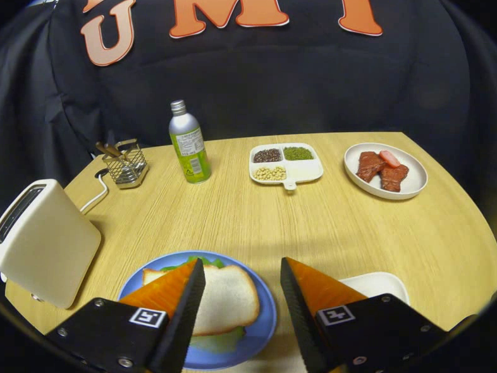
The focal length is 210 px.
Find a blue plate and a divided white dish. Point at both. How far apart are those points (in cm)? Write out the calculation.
Blue plate: pixel (261, 328), depth ≈ 17.0 cm
Divided white dish: pixel (286, 165), depth ≈ 44.4 cm
Gap across the image ≈ 23.6 cm
Depth gap = 44.4 − 17.0 = 27.4 cm
Distance = √(gap across the image² + depth gap²) = √(23.6² + 27.4²) = 36.2 cm
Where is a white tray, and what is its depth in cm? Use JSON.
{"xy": [377, 283], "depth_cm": 19.6}
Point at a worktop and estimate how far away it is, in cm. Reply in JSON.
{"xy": [238, 219], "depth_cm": 34.8}
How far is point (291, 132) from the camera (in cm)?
66.1
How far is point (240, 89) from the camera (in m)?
0.585
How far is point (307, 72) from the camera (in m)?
0.517
